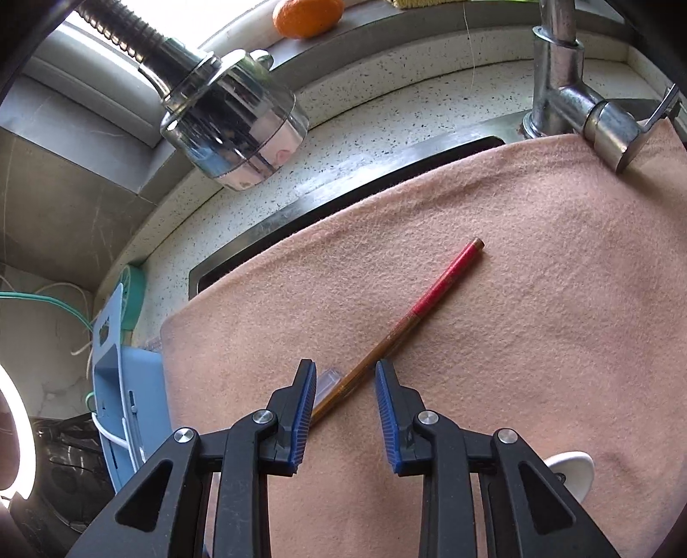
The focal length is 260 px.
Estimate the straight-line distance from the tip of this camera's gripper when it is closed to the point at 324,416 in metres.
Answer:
0.032

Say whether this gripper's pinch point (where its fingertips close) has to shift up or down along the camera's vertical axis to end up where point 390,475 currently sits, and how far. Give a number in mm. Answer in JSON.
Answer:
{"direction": "down", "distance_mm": 55}

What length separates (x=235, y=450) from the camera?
0.199 ft

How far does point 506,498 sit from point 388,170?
21.5 cm

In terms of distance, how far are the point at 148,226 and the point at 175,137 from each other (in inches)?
13.08

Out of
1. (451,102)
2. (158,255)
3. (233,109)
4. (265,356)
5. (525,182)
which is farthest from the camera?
(158,255)

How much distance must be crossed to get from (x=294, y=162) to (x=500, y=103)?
0.712ft

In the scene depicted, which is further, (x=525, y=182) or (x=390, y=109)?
(x=390, y=109)

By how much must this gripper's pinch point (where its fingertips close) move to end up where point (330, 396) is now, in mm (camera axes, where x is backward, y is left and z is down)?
(-3, 9, 15)

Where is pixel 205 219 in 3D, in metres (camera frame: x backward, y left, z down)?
(-0.298, 0.180, -0.102)

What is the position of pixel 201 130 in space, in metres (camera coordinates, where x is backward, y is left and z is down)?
(-0.068, 0.050, -0.058)

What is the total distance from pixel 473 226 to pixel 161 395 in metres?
0.301

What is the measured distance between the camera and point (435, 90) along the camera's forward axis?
19.6 centimetres

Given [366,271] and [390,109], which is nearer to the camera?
[366,271]

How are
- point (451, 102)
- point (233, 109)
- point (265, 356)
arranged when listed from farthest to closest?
point (451, 102) > point (265, 356) > point (233, 109)

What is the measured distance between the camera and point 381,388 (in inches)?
3.95

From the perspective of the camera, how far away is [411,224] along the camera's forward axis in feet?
0.440

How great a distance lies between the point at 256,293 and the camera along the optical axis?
0.173 m

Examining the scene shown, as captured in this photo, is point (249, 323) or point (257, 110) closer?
point (257, 110)

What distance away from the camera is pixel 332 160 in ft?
0.740

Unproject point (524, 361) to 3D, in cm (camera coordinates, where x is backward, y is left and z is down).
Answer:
(-9.8, -8.1, 2.8)

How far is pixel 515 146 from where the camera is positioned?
0.110m

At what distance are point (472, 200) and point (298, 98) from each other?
20.9 cm

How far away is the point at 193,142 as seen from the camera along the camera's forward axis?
0.235ft

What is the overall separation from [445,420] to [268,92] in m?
0.127

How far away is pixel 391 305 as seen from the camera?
0.132m

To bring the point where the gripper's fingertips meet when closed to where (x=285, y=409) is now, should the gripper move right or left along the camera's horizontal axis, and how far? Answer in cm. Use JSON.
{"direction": "left", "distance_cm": 2.2}
